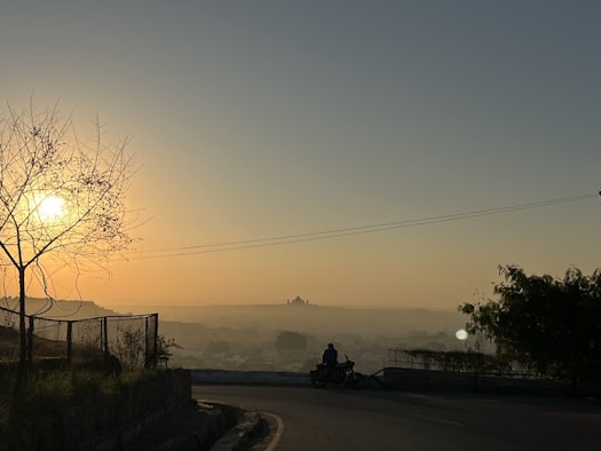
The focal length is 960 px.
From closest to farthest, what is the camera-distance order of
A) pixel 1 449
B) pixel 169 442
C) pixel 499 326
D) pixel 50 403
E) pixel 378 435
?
pixel 1 449 → pixel 50 403 → pixel 169 442 → pixel 378 435 → pixel 499 326

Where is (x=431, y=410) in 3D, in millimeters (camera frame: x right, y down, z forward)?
(3816, 5429, 28060)

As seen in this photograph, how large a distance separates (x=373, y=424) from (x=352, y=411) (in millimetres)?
5088

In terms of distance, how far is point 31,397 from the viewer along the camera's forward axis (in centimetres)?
1143

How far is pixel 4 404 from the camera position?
1059 centimetres

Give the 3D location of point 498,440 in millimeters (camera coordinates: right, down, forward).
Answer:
(3799, 4132, 18446)

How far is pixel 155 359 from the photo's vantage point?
25372 millimetres

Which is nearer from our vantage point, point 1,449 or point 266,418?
point 1,449

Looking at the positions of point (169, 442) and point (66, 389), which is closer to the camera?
point (66, 389)

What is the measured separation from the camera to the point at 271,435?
65.5ft

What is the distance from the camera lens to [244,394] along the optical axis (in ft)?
122

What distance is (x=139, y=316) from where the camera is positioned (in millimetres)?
23521

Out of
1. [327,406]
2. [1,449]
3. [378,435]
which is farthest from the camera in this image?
[327,406]

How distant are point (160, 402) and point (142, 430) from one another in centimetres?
286

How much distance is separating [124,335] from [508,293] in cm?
2452

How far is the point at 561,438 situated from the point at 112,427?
920cm

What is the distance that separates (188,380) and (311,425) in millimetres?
6279

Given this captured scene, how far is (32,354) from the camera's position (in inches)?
638

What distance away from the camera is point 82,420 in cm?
1210

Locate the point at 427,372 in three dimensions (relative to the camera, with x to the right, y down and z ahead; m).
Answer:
(6.09, 7.09, 46.06)

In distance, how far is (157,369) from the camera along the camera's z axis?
23049 mm

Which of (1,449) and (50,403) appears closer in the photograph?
(1,449)

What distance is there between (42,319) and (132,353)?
890 cm
